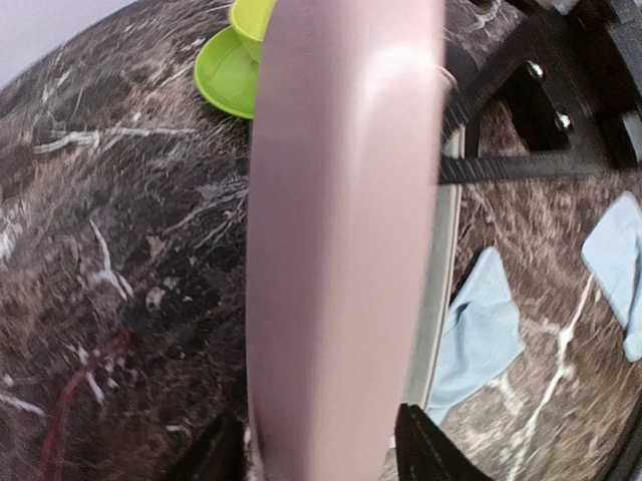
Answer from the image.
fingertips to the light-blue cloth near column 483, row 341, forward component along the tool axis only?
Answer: About 8.9 centimeters, forward only.
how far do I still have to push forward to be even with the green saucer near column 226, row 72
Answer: Roughly 24.0 centimeters.
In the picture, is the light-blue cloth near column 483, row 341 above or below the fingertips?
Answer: In the picture, the light-blue cloth near column 483, row 341 is above the fingertips.
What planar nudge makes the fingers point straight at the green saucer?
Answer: 7.8 centimeters left and 11.2 centimeters up, then it's aligned.
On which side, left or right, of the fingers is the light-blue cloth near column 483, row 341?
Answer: Right, no doubt.
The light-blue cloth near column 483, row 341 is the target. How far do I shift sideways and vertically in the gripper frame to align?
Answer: In the gripper's frame, pointing the fingers straight at the light-blue cloth near column 483, row 341 calls for a shift of 10.4 centimeters right and 4.9 centimeters down.
